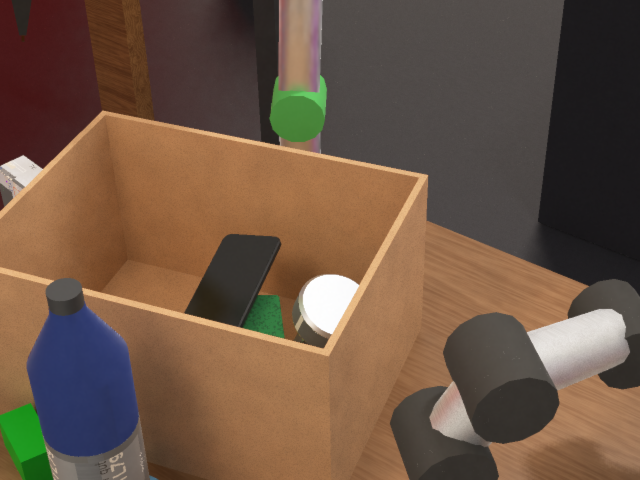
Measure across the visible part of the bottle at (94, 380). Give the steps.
Real size: about 8.4 cm
Opposite edges: (32, 391), (131, 374)
Size in pixels = sqrt((131 - 32)^2 + (391 - 374)^2) = 100 px
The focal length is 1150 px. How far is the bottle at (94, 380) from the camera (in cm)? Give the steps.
Depth = focal length * real size / size in pixels = 1150 * 8.4 / 100 = 96.6 cm
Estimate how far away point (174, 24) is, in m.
3.56
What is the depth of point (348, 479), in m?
1.18
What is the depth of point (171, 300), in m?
1.41
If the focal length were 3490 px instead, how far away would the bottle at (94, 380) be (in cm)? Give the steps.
Depth = focal length * real size / size in pixels = 3490 * 8.4 / 100 = 293.2 cm
